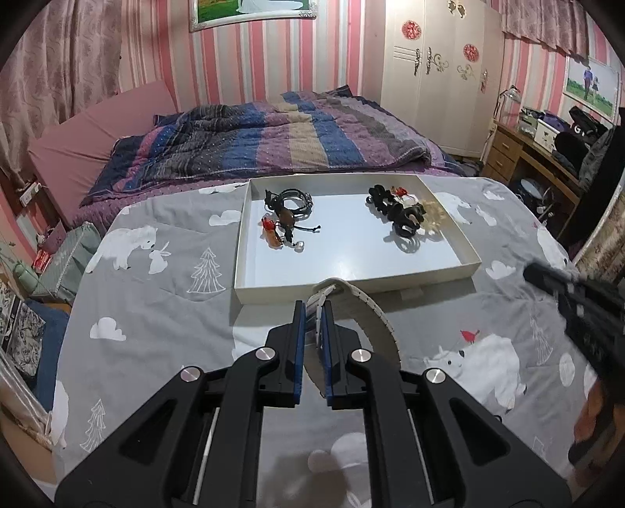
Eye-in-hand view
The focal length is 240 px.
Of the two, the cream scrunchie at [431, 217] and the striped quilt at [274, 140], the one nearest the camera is the cream scrunchie.
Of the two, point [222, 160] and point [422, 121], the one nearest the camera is point [222, 160].
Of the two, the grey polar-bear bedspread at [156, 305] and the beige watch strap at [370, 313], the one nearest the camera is the beige watch strap.
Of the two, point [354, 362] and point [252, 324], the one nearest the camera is point [354, 362].
